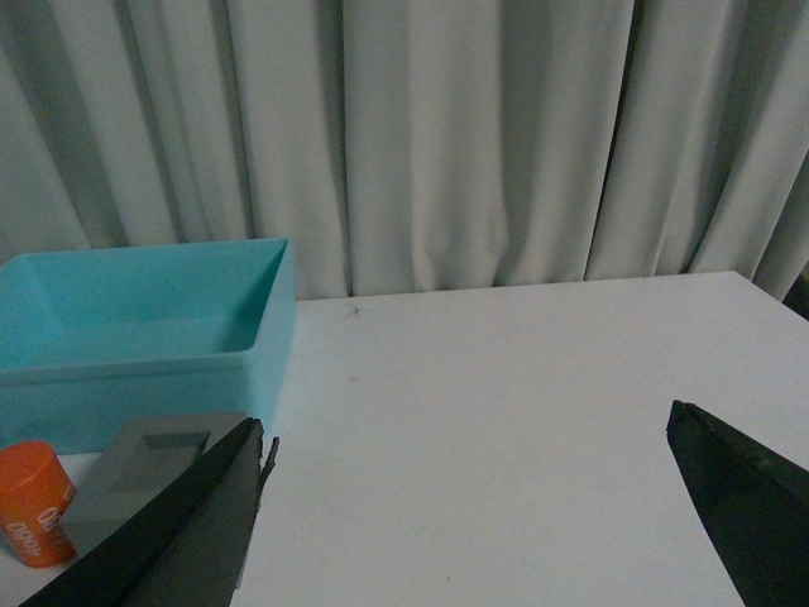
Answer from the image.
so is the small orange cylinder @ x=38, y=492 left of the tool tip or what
yes
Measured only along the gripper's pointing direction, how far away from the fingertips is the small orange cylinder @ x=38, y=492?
15.2 cm
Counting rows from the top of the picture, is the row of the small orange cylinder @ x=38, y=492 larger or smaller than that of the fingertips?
larger
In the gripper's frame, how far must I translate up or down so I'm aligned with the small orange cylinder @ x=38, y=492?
20.4 cm down
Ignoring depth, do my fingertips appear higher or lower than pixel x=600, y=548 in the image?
higher
